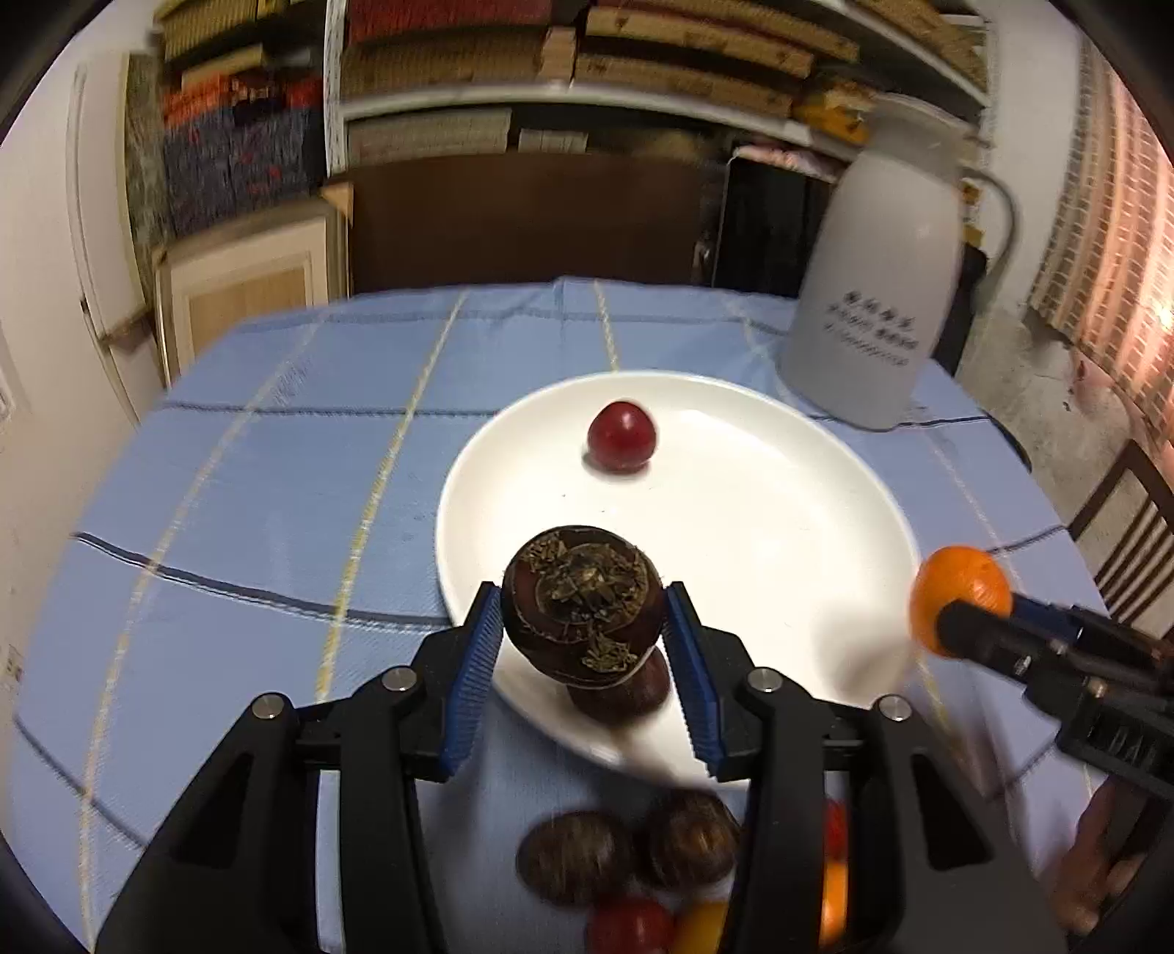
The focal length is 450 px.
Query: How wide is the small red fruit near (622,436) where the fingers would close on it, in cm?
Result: 4.1 centimeters.
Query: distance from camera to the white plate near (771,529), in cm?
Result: 24.9 centimeters.
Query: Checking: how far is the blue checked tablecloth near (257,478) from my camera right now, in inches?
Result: 10.0 inches.
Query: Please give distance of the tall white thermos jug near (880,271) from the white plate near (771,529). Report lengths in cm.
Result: 22.7 centimeters.
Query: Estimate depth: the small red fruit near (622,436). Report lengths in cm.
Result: 25.1 centimeters.
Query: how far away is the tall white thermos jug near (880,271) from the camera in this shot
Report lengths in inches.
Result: 10.4 inches.
